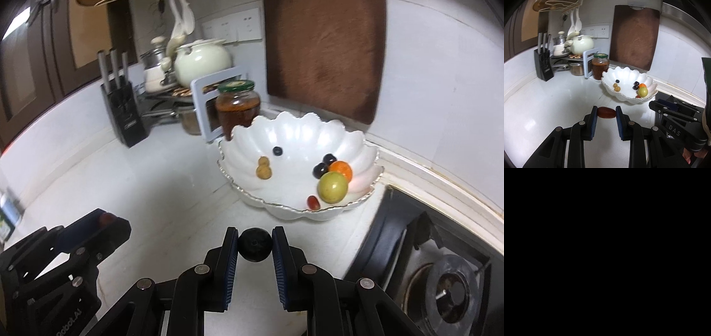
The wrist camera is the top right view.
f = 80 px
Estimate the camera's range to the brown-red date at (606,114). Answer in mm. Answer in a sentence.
I'd estimate 112mm.
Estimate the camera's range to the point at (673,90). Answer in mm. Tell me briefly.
Depth: 395mm.
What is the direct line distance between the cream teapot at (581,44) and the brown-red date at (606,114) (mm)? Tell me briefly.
431mm
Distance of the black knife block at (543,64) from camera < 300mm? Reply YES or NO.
NO.
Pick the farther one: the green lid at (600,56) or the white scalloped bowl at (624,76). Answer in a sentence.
The white scalloped bowl, it's more distant.
